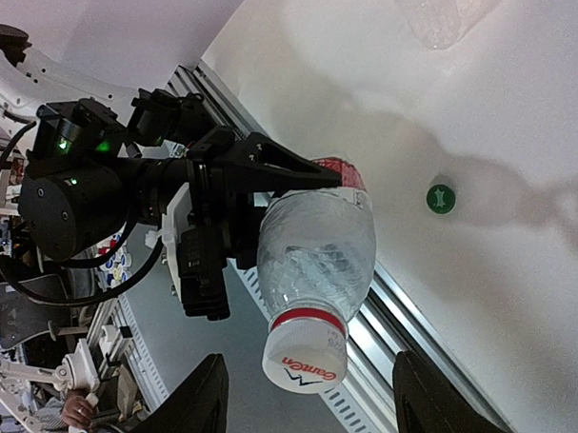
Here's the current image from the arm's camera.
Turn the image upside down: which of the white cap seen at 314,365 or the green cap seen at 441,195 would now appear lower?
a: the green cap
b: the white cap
a
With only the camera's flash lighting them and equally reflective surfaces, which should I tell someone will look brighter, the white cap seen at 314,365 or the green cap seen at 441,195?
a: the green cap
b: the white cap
b
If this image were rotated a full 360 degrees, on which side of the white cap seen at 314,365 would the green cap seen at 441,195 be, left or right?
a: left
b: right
b
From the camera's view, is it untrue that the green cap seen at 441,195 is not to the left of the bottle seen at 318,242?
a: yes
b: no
b
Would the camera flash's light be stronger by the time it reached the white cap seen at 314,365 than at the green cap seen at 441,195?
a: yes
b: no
a
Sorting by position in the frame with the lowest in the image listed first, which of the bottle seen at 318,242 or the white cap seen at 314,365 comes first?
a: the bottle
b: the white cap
b
